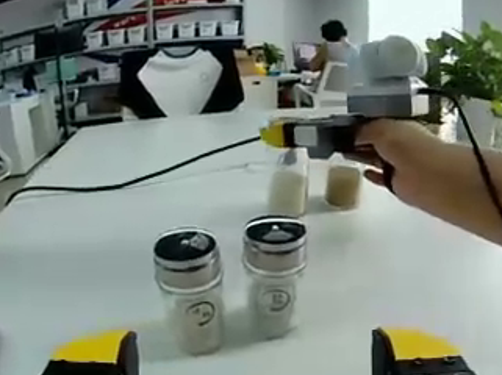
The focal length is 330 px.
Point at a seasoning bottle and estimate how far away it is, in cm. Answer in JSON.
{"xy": [186, 253], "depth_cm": 20.3}
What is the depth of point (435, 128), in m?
0.957
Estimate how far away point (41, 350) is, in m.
0.210
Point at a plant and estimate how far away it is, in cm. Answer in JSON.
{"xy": [485, 66], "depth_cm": 72.7}
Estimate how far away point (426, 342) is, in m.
0.090
